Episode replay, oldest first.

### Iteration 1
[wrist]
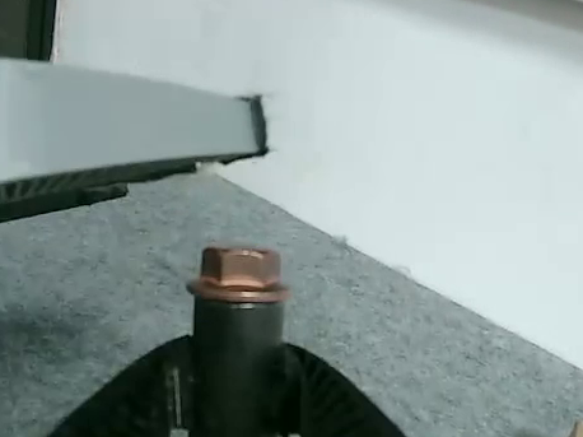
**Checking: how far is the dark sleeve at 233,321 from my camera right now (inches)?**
4.4 in

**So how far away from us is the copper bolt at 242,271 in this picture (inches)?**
4.4 in

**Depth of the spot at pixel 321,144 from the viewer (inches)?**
20.9 in

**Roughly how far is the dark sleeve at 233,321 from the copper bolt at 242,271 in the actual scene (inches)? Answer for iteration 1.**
0.4 in


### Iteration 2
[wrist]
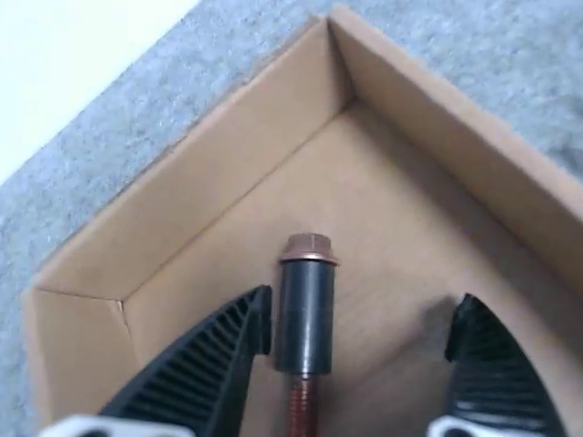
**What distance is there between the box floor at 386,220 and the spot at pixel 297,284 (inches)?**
1.5 in

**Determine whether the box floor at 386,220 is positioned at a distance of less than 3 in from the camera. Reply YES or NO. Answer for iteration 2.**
NO

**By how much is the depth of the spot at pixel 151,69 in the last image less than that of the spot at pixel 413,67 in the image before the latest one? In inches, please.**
8.5 in


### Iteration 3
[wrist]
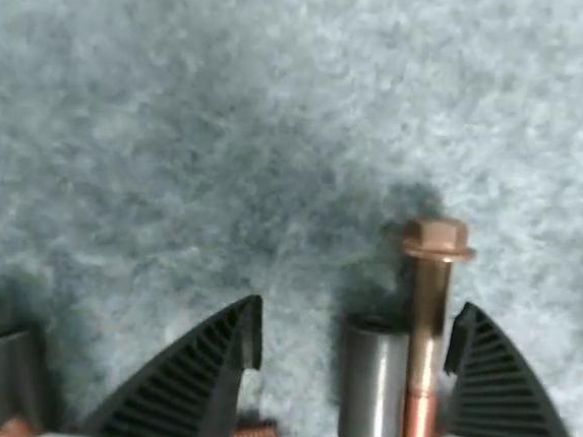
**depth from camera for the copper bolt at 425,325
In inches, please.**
4.8 in

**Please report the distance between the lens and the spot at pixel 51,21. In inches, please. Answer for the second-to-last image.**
9.1 in

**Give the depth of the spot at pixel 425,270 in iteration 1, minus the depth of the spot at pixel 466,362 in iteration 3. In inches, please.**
15.7 in


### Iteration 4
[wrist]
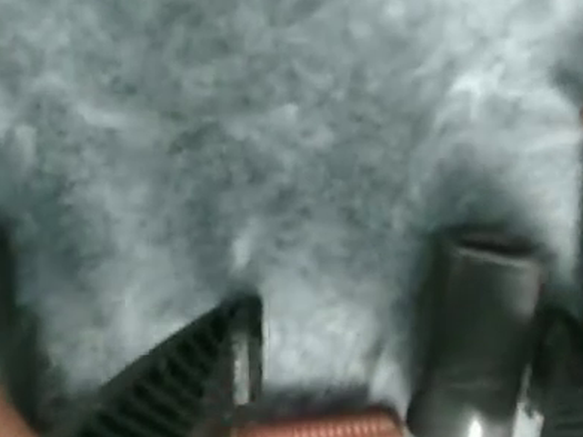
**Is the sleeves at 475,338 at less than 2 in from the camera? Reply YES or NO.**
NO

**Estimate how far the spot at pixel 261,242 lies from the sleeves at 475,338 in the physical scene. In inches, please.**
1.6 in

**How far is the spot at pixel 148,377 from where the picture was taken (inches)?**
3.9 in


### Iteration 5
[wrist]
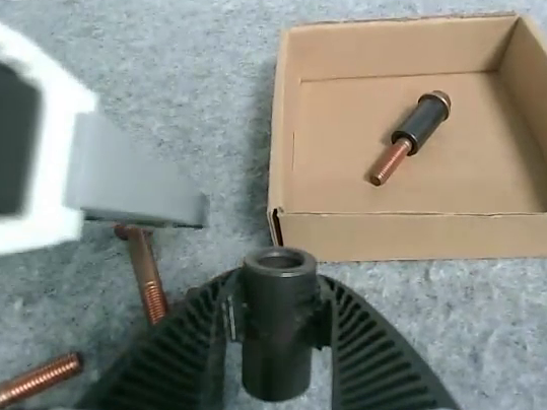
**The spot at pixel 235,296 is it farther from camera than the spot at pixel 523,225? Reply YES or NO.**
NO

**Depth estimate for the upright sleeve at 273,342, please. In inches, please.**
4.5 in

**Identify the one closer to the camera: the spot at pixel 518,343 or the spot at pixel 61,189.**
The spot at pixel 61,189


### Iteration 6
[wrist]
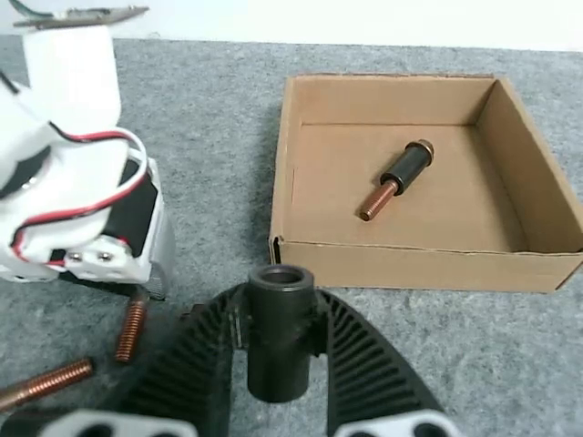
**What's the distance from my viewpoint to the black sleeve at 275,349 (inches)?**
4.4 in

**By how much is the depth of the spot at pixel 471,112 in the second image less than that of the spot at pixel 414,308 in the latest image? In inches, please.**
4.3 in

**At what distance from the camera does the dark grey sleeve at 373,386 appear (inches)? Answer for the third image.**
4.8 in

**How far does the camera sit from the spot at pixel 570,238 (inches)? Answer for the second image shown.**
3.8 in

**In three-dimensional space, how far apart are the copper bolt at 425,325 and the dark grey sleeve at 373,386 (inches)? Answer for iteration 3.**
0.8 in

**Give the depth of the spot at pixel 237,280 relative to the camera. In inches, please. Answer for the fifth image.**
4.5 in

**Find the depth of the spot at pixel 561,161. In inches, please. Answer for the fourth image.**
4.4 in

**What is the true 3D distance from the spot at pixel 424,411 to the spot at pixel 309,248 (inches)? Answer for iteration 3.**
2.2 in

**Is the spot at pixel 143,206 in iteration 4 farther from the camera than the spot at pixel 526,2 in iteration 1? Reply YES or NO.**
NO

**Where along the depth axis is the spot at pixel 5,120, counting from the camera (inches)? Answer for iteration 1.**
3.7 in

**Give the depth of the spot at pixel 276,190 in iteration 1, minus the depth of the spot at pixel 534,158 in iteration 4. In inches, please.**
17.9 in

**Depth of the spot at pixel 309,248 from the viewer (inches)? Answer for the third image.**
5.2 in

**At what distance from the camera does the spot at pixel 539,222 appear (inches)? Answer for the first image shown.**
17.4 in

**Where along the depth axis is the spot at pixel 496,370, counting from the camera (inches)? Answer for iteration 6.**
7.6 in

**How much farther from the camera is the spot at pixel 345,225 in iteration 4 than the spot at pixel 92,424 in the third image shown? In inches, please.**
1.7 in

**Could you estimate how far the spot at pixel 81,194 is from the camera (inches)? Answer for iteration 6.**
5.4 in

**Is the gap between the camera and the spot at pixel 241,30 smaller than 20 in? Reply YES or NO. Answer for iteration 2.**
YES

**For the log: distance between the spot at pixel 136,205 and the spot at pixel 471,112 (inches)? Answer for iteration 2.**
4.7 in

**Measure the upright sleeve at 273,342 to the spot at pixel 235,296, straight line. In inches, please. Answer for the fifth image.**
0.6 in

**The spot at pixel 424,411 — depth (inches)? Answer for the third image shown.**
5.0 in

